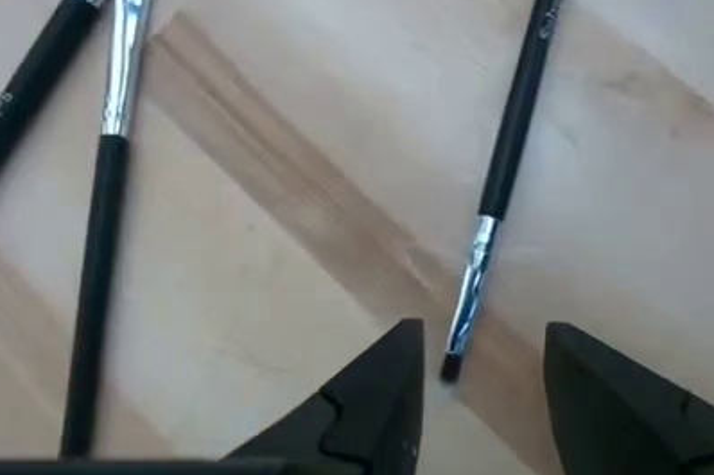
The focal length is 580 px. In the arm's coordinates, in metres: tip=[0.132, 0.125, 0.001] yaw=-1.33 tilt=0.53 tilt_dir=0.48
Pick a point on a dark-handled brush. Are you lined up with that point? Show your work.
Dark-handled brush: at (544, 17)
Going straight down, the gripper lands at: (491, 342)
Offset right in the picture ≈ 0.013 m
Offset up in the picture ≈ 0.076 m
Picture right, in the arm's axes = (cos(yaw), sin(yaw)) = (cos(-1.33), sin(-1.33)) = (0.238, -0.971)
Picture up, in the arm's axes = (-sin(yaw), cos(yaw)) = (0.971, 0.238)
Move = offset right · picture right + offset up · picture up = 0.013 · (0.238, -0.971) + 0.076 · (0.971, 0.238) = (0.077, 0.005) m
New position = tip + move = (0.132, 0.125) + (0.077, 0.005) = (0.209, 0.130) m
Length of the move = √(0.077² + 0.005²) = 0.077 m
Lined up (within 0.02 m)? 0.077 ≥ 0.02, so no
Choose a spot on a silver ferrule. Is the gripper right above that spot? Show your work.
Silver ferrule: at (488, 224)
Going straight down, the gripper lands at: (491, 342)
Offset right in the picture ≈ -0.001 m
Offset up in the picture ≈ 0.026 m
Picture right, in the arm's axes = (cos(yaw), sin(yaw)) = (cos(-1.33), sin(-1.33)) = (0.238, -0.971)
Picture up, in the arm's axes = (-sin(yaw), cos(yaw)) = (0.971, 0.238)
Move = offset right · picture right + offset up · picture up = -0.001 · (0.238, -0.971) + 0.026 · (0.971, 0.238) = (0.025, 0.007) m
New position = tip + move = (0.132, 0.125) + (0.025, 0.007) = (0.157, 0.132) m
Length of the move = √(0.025² + 0.007²) = 0.026 m
Lined up (within 0.02 m)? 0.026 ≥ 0.02, so no
